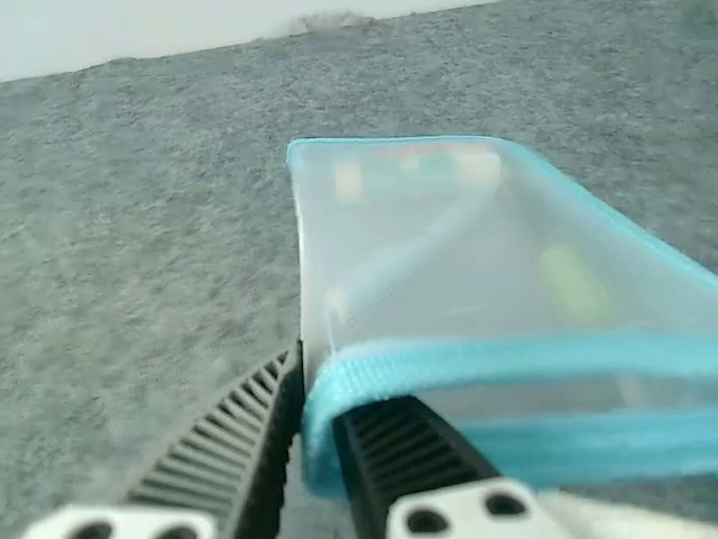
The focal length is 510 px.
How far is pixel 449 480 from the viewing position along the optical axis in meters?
0.081

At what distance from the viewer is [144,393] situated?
201mm

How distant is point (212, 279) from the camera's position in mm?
230

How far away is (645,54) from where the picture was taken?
0.966 ft

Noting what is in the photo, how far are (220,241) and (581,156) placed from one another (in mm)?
184

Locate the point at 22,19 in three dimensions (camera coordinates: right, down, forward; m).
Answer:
(-0.217, -0.164, 0.326)

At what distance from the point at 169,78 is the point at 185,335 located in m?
0.188

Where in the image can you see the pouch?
(449, 258)

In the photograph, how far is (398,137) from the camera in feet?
0.906

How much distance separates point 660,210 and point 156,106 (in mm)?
278

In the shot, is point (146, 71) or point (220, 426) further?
point (146, 71)

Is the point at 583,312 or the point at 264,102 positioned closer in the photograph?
the point at 583,312

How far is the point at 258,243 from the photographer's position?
0.783ft

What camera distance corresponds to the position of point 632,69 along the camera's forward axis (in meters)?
0.288

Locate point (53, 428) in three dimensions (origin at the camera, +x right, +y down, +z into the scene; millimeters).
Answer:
(-118, 60, 196)

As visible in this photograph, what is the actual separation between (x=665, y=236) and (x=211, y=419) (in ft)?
0.688

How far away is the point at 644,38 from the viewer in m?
0.304

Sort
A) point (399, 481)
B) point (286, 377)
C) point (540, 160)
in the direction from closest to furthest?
point (399, 481)
point (286, 377)
point (540, 160)
